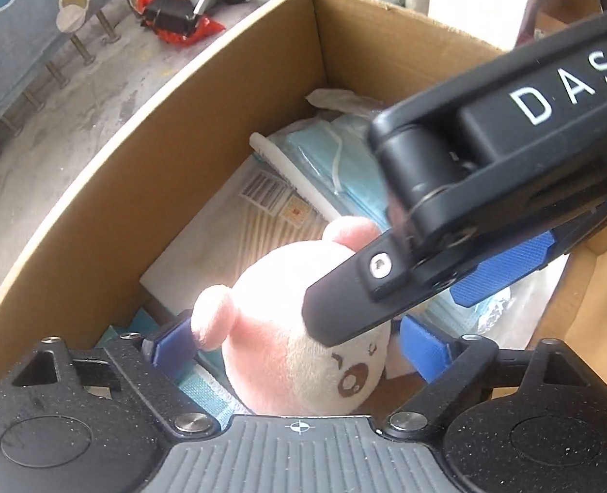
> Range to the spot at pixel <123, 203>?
18.6 centimetres.
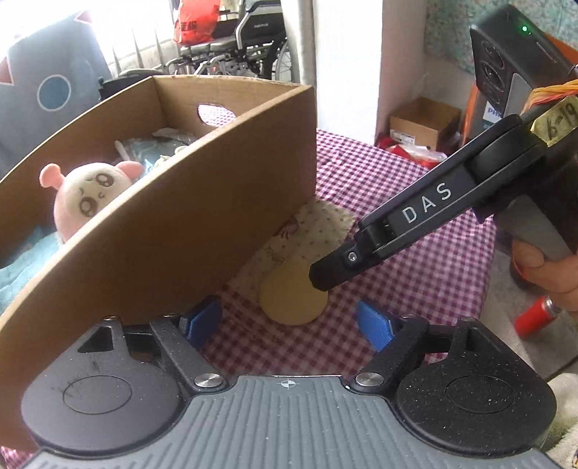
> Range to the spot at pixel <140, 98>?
31.7 centimetres.
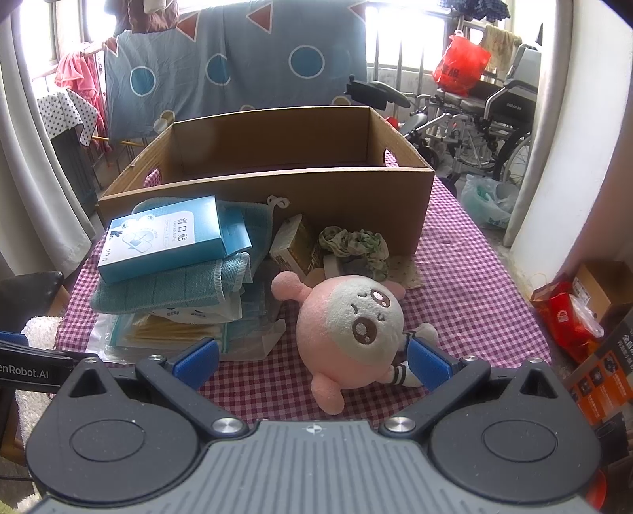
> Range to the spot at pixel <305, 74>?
147.5 centimetres.
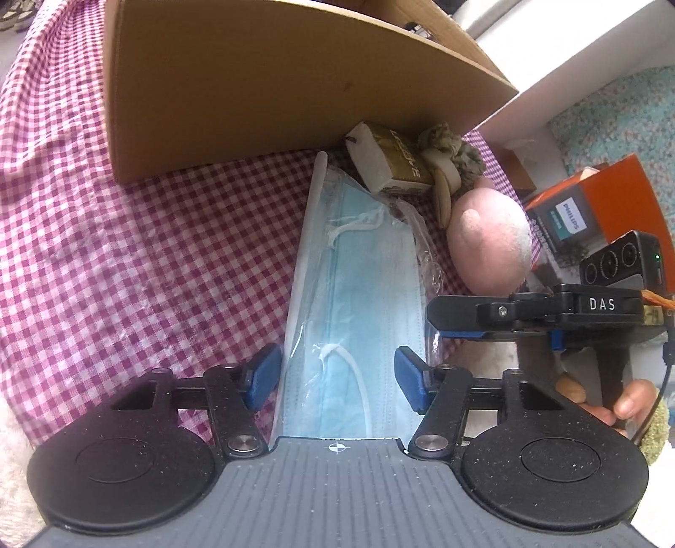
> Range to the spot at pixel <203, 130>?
14.7 centimetres.
